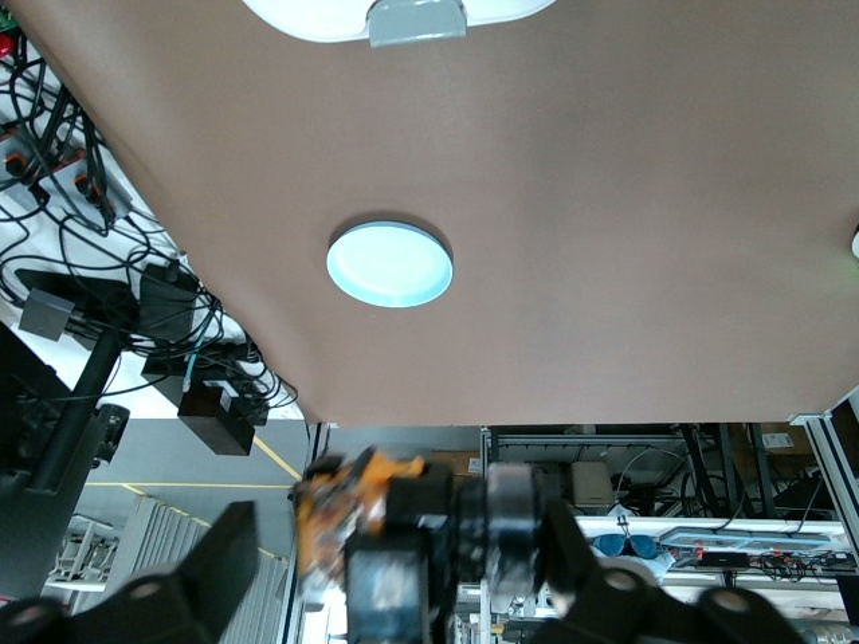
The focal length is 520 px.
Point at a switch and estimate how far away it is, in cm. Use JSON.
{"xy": [352, 495], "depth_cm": 16.0}
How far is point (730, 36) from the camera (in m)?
0.487
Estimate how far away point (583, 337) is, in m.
0.924
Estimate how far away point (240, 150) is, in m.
0.627
